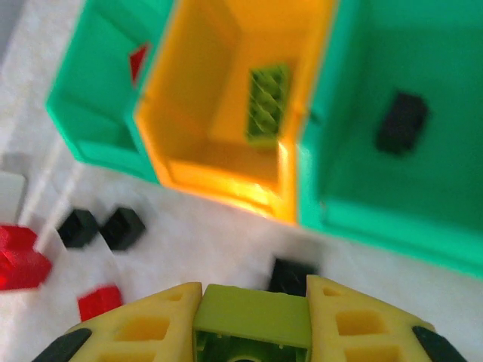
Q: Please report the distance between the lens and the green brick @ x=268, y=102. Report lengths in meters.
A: 0.236
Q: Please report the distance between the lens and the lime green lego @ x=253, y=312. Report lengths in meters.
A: 0.078
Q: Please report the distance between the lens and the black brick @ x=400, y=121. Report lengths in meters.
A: 0.182
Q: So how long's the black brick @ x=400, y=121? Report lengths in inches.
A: 1.6
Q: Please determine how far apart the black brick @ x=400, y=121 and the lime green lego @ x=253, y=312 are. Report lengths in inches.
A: 6.2
